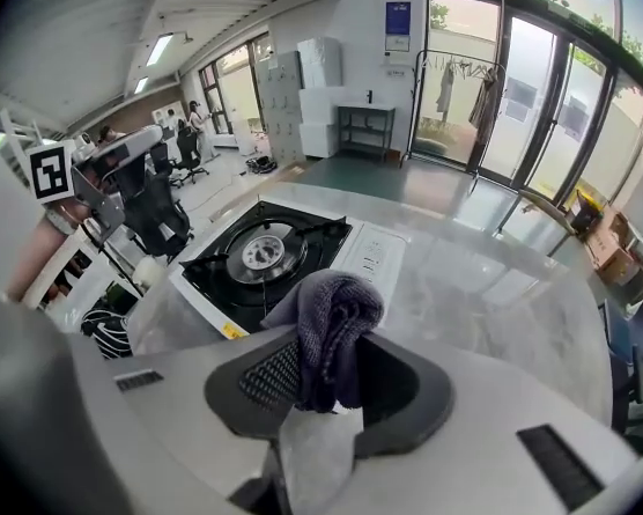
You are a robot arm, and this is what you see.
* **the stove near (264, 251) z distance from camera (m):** 0.27
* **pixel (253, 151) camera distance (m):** 3.44
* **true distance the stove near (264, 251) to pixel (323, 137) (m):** 2.44
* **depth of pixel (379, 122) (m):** 1.81
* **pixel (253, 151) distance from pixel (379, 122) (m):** 2.89
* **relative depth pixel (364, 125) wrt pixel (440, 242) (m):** 1.61
